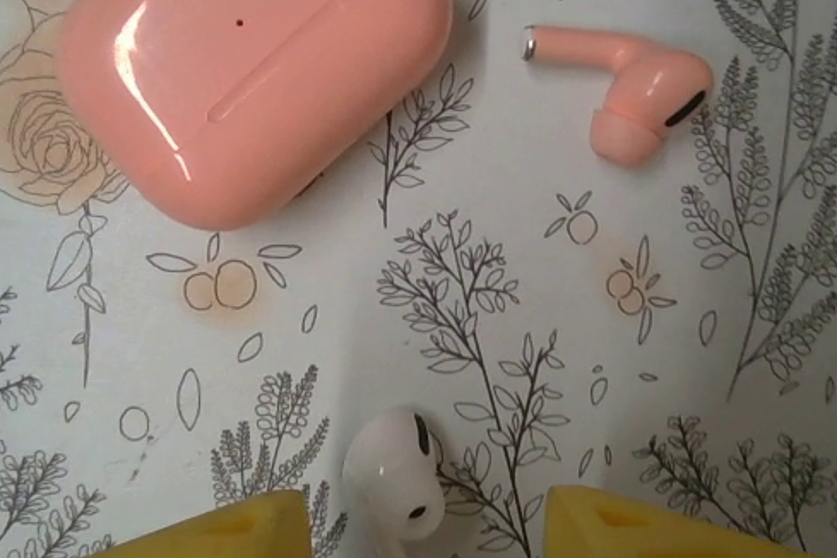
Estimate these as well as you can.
Does the pink earbud near (629, 86) come before or after the image centre in a left-to-right scan?
a. after
b. before
a
If a vertical crop line were drawn between the loose white earbud near (394, 493) and the pink earbud near (629, 86), which side, right or left, should you keep to retain the loose white earbud near (394, 493)?
a. left
b. right
a
If y grows downward from the top of the photo, does the loose white earbud near (394, 493) have a bigger y than the pink earbud near (629, 86)?
a. no
b. yes
b
Viewing this photo on a small screen that starts at the top and scrolls down, which of the pink earbud near (629, 86) or the loose white earbud near (394, 493) comes into view first?
a. the pink earbud
b. the loose white earbud
a
